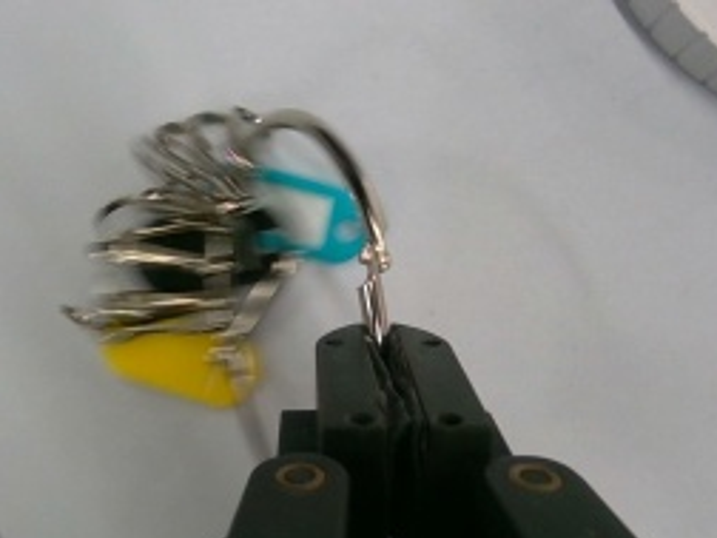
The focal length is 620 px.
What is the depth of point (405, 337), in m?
0.120
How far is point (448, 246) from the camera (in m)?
0.176
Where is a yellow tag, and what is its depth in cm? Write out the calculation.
Position in the image: (160, 360)
Edge pixels: (172, 392), (187, 334)
Size in pixels = sqrt((187 - 172)^2 + (392 - 334)^2) = 60 px
Real size: about 1.8 cm
Depth = focal length * real size / size in pixels = 620 * 1.8 / 60 = 18.6 cm
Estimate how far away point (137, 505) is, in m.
0.192
